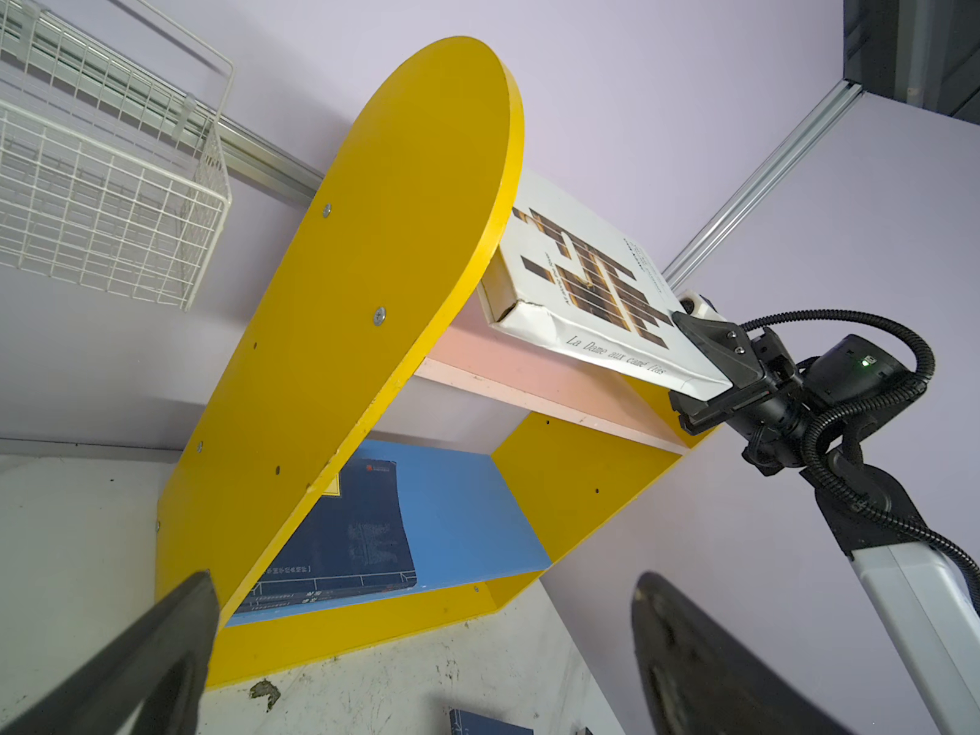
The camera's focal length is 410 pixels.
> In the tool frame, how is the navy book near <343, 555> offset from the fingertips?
Left by 3.1 in, then down by 9.8 in, then forward by 8.6 in
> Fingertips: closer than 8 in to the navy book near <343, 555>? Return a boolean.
False
